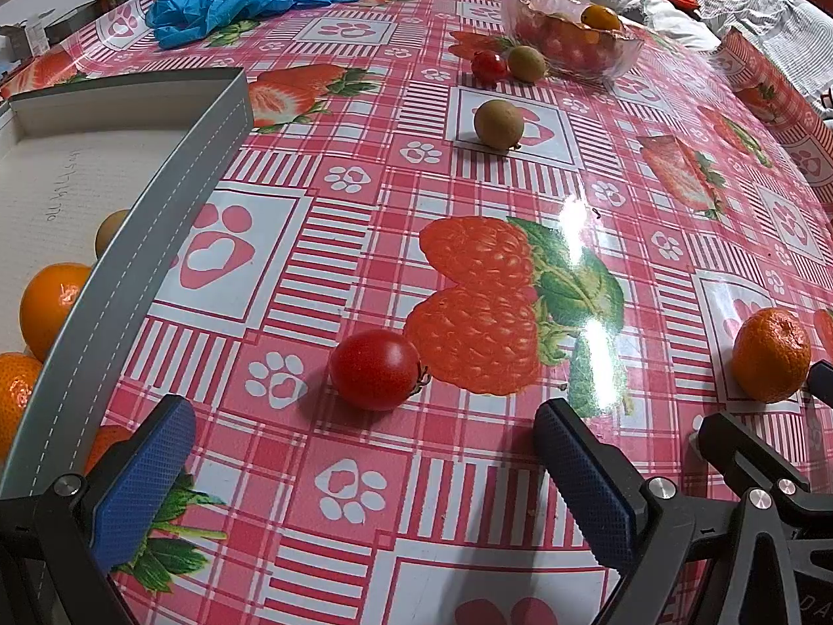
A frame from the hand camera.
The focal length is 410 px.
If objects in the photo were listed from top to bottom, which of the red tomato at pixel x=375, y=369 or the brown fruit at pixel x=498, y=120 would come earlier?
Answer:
the brown fruit
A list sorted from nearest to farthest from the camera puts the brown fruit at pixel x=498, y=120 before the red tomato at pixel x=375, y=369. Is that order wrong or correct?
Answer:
wrong
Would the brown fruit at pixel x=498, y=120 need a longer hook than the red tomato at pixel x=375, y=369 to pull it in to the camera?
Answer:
yes
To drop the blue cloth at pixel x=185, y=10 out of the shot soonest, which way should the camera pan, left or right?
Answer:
right
